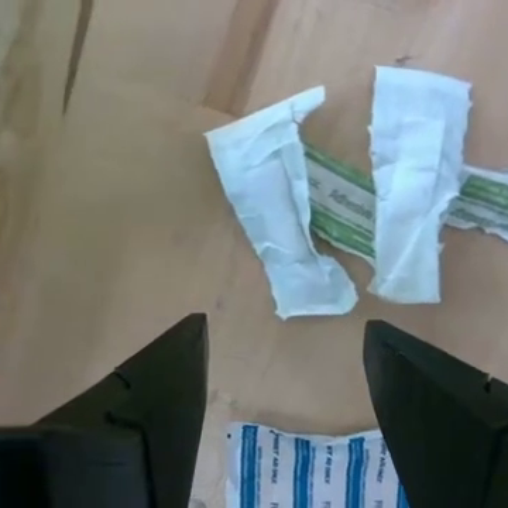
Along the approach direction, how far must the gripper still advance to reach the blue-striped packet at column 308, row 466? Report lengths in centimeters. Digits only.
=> 0.9
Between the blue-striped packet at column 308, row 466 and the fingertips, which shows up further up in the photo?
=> the fingertips
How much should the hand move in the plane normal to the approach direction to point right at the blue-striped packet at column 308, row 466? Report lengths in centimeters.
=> right: 0.8, down: 4.8
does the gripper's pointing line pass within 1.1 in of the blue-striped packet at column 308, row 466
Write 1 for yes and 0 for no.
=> 0
